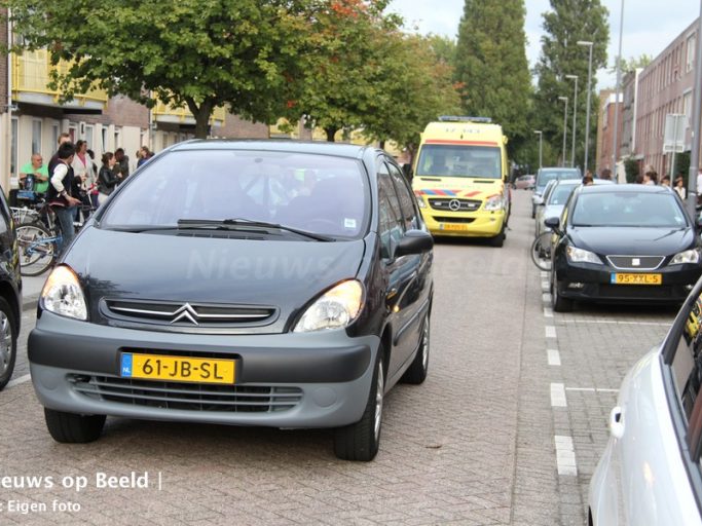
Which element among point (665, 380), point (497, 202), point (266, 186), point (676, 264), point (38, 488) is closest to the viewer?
point (665, 380)

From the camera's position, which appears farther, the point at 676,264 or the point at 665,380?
the point at 676,264

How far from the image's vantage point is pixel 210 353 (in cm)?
527

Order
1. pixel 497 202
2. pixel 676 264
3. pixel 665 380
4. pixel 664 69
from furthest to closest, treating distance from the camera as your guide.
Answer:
1. pixel 664 69
2. pixel 497 202
3. pixel 676 264
4. pixel 665 380

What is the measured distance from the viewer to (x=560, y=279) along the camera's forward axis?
12.9 m

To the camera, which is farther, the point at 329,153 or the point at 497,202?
the point at 497,202

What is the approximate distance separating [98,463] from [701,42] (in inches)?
762

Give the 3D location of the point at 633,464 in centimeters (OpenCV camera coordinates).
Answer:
(72, 52, 287)

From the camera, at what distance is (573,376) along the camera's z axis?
890cm

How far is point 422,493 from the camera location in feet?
17.4

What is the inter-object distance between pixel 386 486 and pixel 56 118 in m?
31.5

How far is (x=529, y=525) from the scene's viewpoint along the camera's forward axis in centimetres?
492

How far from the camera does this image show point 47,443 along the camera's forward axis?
238 inches

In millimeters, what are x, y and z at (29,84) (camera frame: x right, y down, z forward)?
(-8904, -4936, 31099)

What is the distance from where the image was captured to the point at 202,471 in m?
5.54

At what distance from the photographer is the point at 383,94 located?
37810 mm

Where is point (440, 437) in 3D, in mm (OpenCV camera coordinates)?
(521, 1016, 6546)

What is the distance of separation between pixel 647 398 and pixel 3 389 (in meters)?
5.37

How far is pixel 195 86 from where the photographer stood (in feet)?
71.2

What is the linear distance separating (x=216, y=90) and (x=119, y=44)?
2.29m

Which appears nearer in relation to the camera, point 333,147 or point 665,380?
point 665,380

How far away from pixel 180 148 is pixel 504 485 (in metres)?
2.93

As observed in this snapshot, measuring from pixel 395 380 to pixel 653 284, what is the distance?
259 inches
